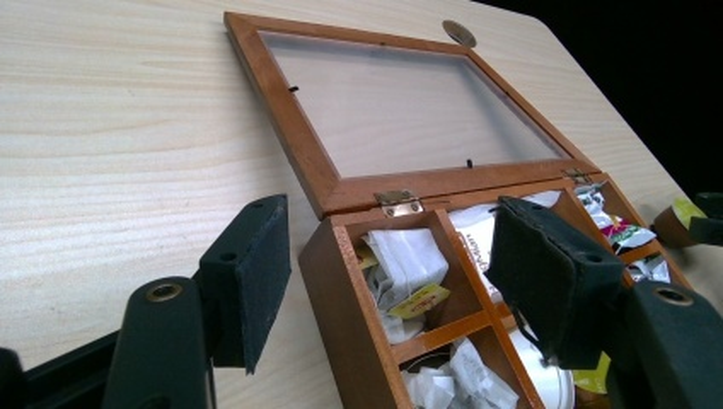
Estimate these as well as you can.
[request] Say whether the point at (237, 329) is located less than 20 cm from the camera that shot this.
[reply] yes
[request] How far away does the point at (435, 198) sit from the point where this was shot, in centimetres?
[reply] 20 cm.
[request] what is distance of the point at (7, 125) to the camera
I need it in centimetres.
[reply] Depth: 18 cm.
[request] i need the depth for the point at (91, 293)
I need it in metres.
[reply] Somewhere near 0.16 m.
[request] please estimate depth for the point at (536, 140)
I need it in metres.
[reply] Its depth is about 0.35 m.
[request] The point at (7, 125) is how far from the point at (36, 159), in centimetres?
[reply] About 2 cm.
